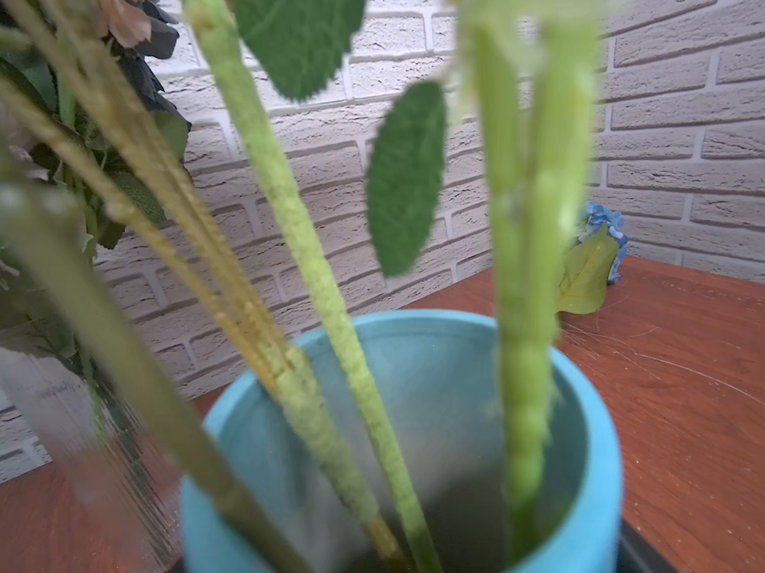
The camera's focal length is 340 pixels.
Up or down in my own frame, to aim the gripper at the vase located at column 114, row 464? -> down
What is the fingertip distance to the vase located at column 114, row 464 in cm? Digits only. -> 26.2
